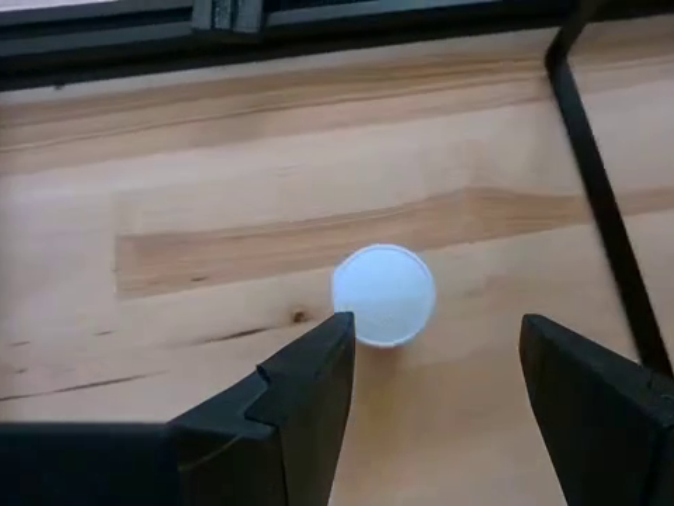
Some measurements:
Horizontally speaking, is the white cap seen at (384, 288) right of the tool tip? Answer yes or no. no
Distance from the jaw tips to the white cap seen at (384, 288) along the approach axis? roughly 0.9cm
